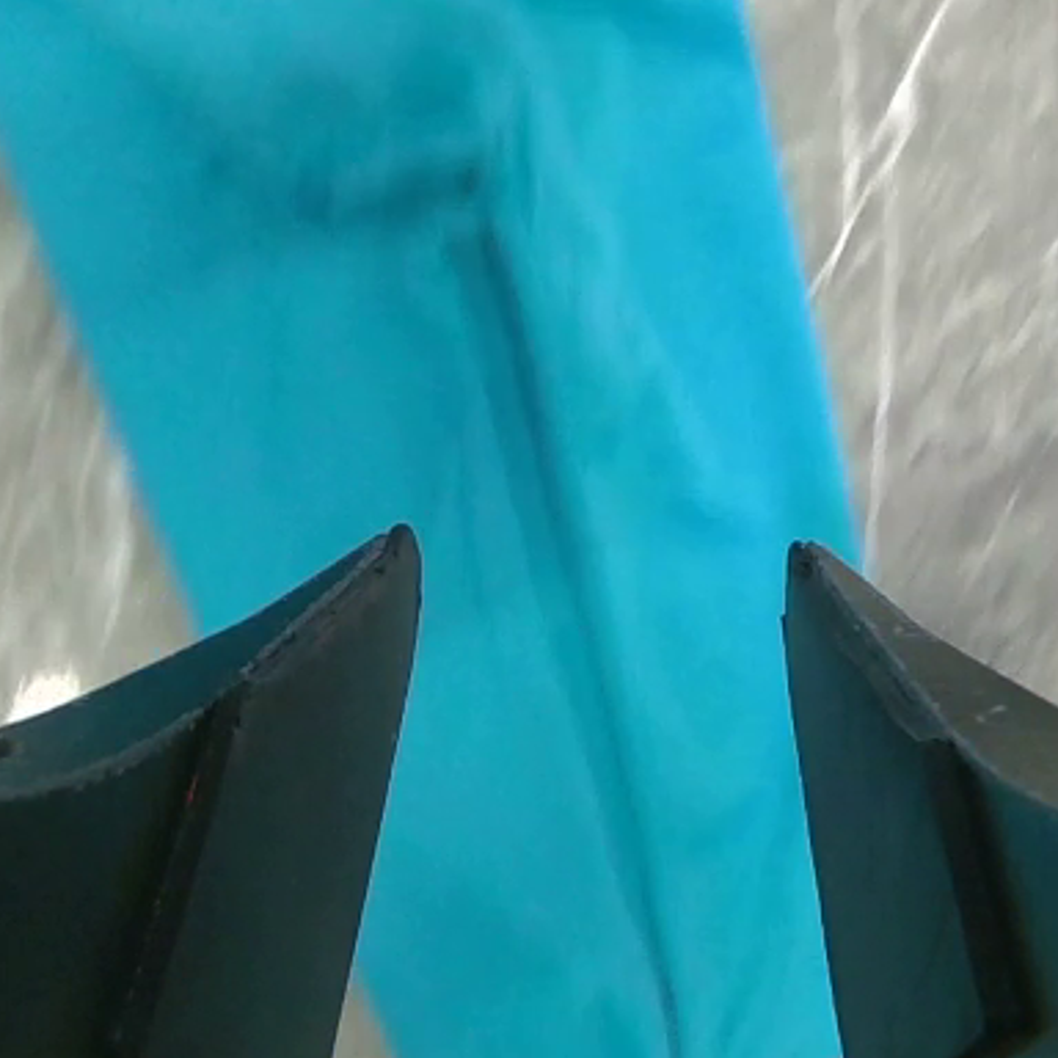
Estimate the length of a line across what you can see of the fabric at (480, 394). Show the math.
Physical size ~ 21.3 cm
Opposite edges: (134, 462), (807, 330)
Size in pixels = sqrt((807 - 134)**2 + (462 - 330)**2) = 686 px
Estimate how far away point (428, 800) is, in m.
0.31
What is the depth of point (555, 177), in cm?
30.8
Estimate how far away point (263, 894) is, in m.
0.09
